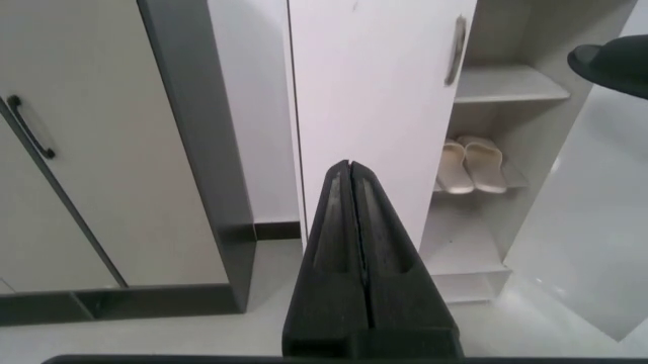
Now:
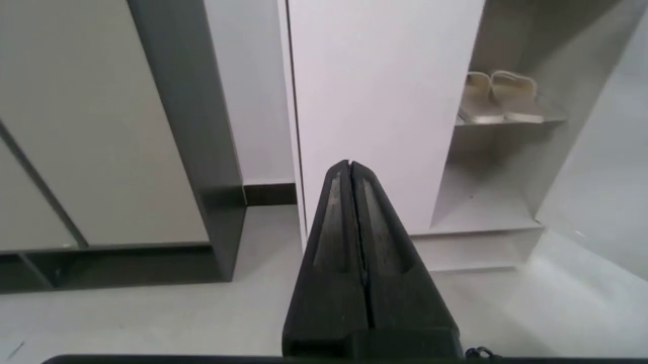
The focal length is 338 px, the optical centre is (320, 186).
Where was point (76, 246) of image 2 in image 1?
[118, 286]
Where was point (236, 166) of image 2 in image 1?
[247, 206]
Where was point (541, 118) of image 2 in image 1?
[504, 189]
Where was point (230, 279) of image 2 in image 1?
[244, 311]
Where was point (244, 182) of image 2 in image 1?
[255, 220]
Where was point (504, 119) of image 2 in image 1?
[474, 189]
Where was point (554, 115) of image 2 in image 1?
[516, 182]
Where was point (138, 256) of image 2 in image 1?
[167, 292]
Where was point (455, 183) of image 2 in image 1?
[437, 227]
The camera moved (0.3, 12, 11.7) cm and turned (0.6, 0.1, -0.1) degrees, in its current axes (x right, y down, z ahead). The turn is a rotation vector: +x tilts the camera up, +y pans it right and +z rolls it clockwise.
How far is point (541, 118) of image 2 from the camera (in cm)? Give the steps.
Same point in image 1: (504, 189)
Lens distortion: small
Without the rotation = (504, 189) rotated by (-0.6, -0.1, 0.1) degrees = (503, 193)
Shift in y = 193 - 118 = 75 px
Pixels from centre = 193 - 186 = 7 px
Depth = (focal length · move down - pixels from centre · move ahead) / shift = (338 · 12 - 7 · 11.7) / 75 = (4056 - 81.9) / 75 = 3974.1 / 75 = 53.0 cm
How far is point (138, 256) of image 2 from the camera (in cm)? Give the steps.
Same point in image 1: (167, 292)
Lens distortion: small
Without the rotation = (167, 292) rotated by (-0.6, -0.1, 0.1) degrees = (166, 296)
Shift in y = 296 - 256 = 40 px
Pixels from centre = 296 - 186 = 110 px
Depth = (focal length · move down - pixels from centre · move ahead) / shift = (338 · 12 - 110 · 11.7) / 40 = (4056 - 1287) / 40 = 2769 / 40 = 69.2 cm
